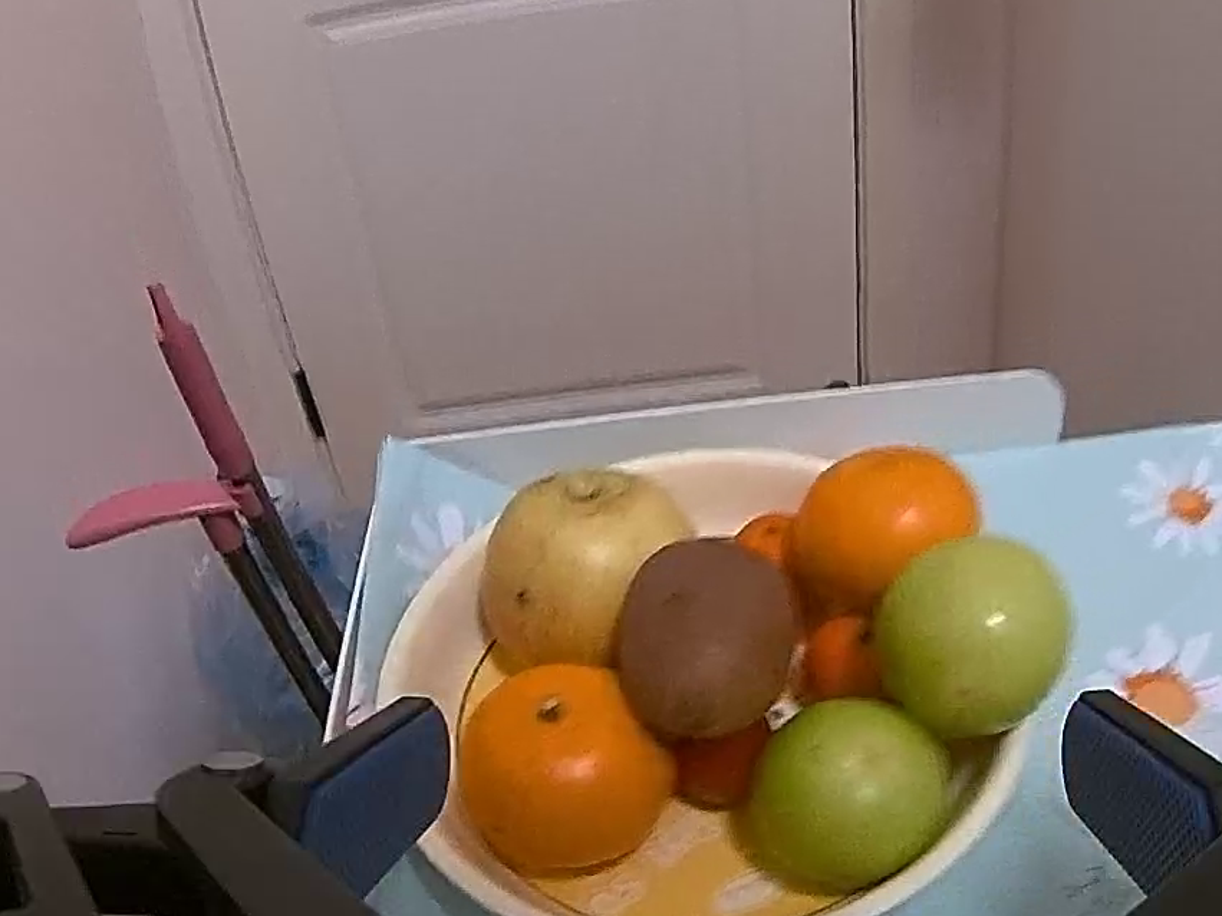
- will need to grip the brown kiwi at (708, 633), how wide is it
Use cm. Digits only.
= 5.1
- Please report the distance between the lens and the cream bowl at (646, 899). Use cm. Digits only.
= 28.7
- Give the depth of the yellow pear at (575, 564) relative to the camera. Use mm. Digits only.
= 317
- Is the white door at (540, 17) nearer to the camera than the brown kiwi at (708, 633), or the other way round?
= brown kiwi
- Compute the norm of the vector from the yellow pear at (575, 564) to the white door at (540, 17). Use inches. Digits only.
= 38.6
